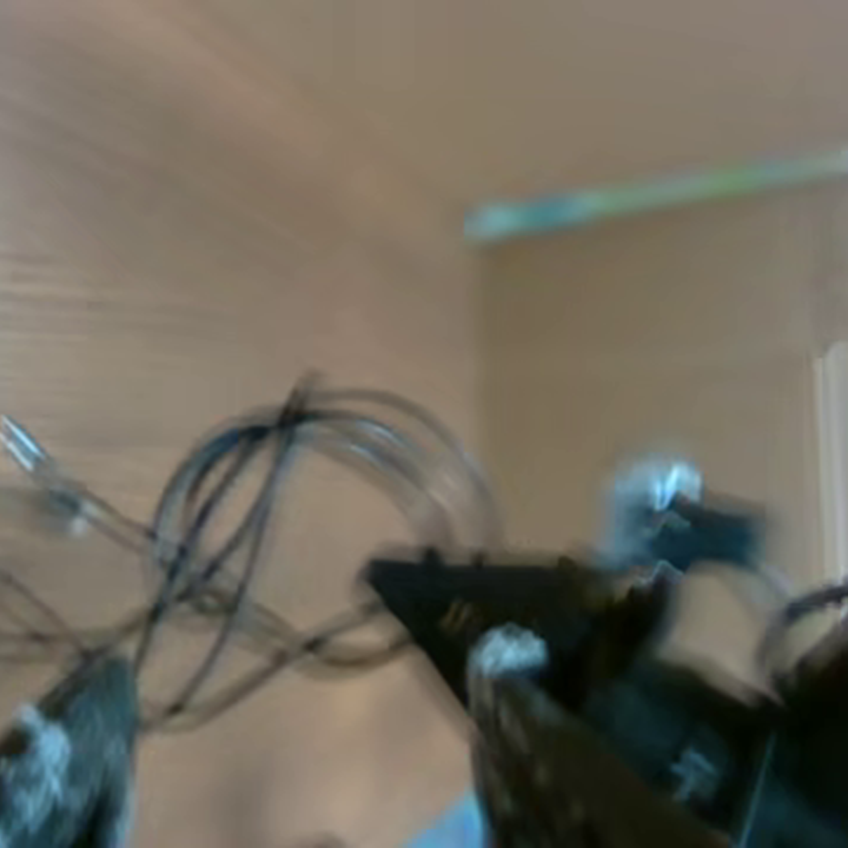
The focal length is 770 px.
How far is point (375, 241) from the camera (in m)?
0.872
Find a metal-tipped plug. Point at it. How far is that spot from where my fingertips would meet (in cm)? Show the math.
Where the fingertips would meet: at (308, 696), depth ≈ 9.5 cm
Metal-tipped plug: at (69, 498), depth ≈ 50.8 cm
Forward = object depth - fingertip depth = 50.8 - 9.5 = 41.3 cm
Right of the fingertips ≈ -16.3 cm
Down from the fingertips ≈ 1.5 cm
Straight-line distance = sqrt(forward^2 + right^2 + down^2) = sqrt(41.3^2 + (-16.3)^2 + 1.5^2) = 44.4 cm
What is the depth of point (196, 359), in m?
0.618
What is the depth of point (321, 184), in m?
0.785
